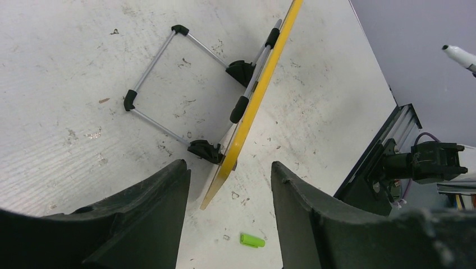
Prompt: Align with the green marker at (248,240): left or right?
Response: right

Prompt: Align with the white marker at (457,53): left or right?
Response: right

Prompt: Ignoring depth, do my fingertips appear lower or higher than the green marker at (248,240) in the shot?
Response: higher

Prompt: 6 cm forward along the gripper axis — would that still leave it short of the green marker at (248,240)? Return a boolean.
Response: false

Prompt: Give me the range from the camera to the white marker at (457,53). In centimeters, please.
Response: 17.8 cm

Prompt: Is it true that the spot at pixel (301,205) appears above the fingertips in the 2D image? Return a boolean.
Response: false

